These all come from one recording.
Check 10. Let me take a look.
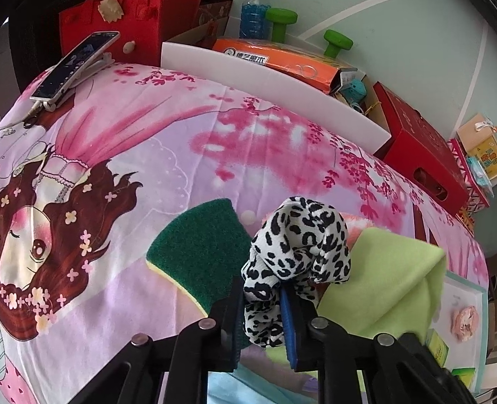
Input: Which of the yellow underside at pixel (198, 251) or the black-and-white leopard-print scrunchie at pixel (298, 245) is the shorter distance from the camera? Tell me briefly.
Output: the black-and-white leopard-print scrunchie
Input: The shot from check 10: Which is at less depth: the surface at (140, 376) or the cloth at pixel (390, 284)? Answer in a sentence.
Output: The surface at (140, 376) is closest.
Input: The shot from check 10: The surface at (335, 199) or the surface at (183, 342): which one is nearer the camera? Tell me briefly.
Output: Closer: the surface at (183, 342)
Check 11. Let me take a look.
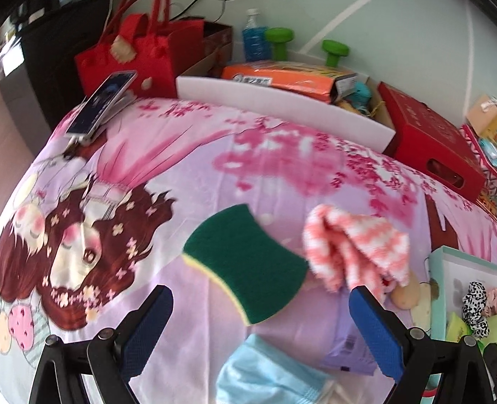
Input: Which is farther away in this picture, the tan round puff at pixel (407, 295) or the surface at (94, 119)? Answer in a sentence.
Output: The surface at (94, 119) is further.
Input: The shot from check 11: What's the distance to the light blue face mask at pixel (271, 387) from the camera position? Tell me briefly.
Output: Estimated at 4.6 inches.
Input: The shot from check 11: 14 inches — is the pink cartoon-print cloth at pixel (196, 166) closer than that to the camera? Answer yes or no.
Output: Yes.
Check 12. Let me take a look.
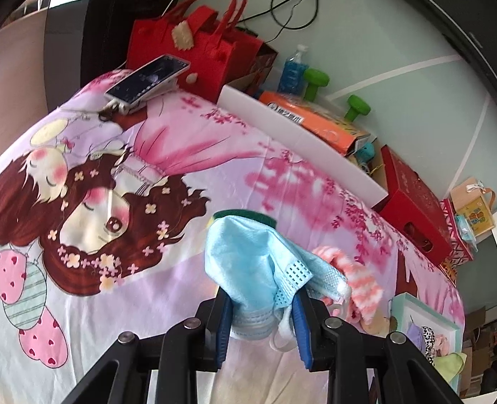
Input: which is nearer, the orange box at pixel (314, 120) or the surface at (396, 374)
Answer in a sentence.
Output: The surface at (396, 374) is nearer the lens.
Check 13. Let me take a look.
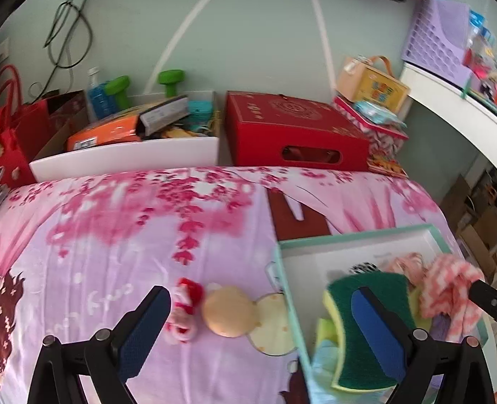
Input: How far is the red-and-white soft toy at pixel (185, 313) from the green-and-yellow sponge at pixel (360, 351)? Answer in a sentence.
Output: I'd say 5.6 inches.
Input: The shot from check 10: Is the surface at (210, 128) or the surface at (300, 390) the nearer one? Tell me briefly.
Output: Closer: the surface at (300, 390)
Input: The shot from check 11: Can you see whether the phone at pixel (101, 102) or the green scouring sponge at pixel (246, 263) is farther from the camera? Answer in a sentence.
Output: The phone, it's more distant.
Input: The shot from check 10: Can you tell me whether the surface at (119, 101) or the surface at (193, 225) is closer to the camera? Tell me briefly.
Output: Looks like the surface at (193, 225).
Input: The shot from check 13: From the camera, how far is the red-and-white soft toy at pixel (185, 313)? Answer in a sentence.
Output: The camera is 6.6 inches from the red-and-white soft toy at pixel (185, 313).
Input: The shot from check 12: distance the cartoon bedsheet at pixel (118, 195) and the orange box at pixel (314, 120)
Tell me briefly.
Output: Approximately 14.7 inches.
